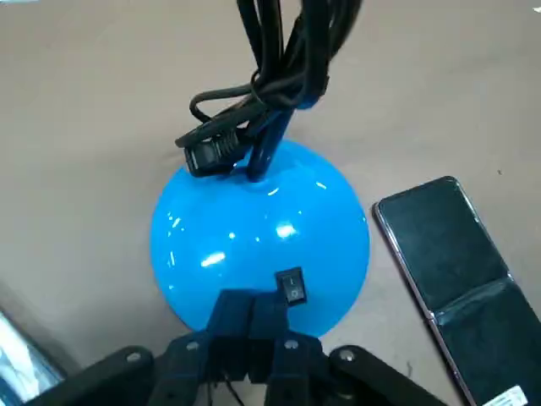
(1) Suppose the black phone and a cup placed at the exact middle of the image trade positions. Which way does the black phone travel, left or right?
Solution: Left.
(2) If you stood where the camera is, facing the same way, which way, left or right, would you turn your head to look straight at the black phone?
Solution: Right.
